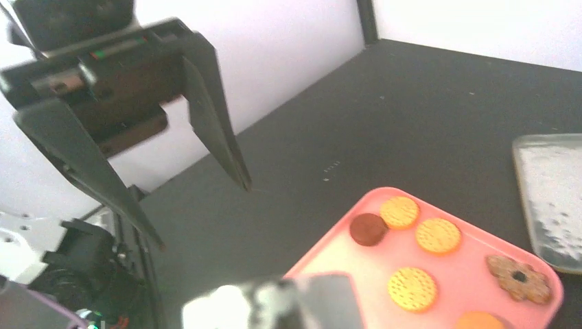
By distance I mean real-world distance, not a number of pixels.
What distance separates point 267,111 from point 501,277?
0.61 m

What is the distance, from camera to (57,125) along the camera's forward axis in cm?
13.3

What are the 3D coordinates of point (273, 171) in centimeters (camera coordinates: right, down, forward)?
(-2.6, 1.2, 54.8)

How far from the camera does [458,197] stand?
0.38m

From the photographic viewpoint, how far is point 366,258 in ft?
1.19

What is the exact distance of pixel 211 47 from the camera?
172 millimetres

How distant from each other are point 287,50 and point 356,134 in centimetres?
32.7

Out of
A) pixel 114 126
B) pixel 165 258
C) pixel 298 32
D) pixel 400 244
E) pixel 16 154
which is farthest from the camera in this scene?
pixel 298 32

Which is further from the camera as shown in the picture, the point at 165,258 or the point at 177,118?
the point at 177,118

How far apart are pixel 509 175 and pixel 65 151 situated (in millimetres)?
454

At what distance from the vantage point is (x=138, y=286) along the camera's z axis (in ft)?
1.43

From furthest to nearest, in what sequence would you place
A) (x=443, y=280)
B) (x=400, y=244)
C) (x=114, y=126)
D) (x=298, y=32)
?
(x=298, y=32) → (x=400, y=244) → (x=443, y=280) → (x=114, y=126)

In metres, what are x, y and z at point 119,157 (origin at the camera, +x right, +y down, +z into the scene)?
(-0.369, -0.016, 0.649)

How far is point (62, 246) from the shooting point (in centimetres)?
34.2

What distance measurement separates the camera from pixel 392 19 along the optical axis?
0.74m

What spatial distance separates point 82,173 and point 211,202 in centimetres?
41.4

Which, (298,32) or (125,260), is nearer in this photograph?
(125,260)

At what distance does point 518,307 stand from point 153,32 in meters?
0.37

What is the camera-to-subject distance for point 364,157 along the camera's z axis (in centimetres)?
48.8

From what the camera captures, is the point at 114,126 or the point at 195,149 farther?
the point at 195,149

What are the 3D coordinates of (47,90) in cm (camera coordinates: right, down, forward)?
(-11.1, -3.4, 13.5)

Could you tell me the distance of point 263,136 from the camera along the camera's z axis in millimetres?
641

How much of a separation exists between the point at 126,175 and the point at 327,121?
1.530ft
